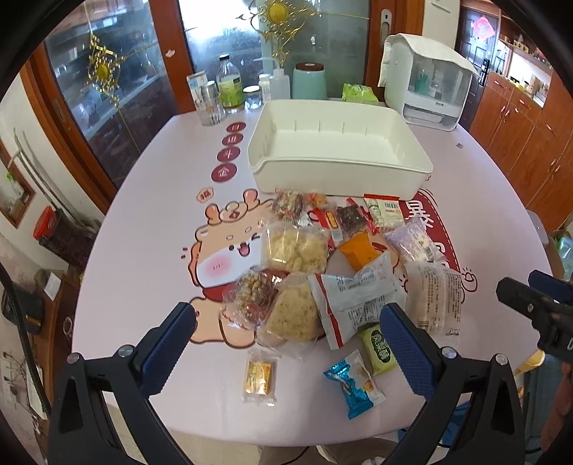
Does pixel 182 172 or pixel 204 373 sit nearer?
pixel 204 373

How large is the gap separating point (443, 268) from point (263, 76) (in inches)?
27.21

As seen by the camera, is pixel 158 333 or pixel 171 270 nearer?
pixel 158 333

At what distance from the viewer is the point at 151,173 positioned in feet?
1.53

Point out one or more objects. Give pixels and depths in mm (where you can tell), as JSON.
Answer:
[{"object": "glass", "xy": [229, 93]}, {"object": "blue packet", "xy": [353, 388], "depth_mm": 201}, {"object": "mint canister", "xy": [310, 82], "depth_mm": 522}, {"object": "white appliance", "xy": [426, 82], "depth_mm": 426}, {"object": "green pack", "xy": [360, 94], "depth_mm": 509}, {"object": "empty white bin", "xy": [337, 150], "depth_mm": 454}]

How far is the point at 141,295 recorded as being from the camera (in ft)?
0.98

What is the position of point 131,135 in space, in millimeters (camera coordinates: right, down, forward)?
(-1152, -808, 1219)

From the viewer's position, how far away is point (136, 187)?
17.49 inches

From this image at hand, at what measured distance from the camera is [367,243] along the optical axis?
0.974 feet

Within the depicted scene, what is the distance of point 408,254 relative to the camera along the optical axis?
0.28 meters

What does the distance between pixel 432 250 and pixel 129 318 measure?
0.48 meters

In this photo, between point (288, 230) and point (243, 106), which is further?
point (243, 106)

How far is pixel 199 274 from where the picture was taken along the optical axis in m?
0.31

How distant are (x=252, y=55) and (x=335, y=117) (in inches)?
15.25

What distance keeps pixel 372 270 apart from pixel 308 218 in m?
0.13

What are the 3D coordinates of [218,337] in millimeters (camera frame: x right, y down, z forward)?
(-88, 126, 263)

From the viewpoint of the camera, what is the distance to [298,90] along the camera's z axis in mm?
557

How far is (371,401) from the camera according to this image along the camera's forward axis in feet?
0.65
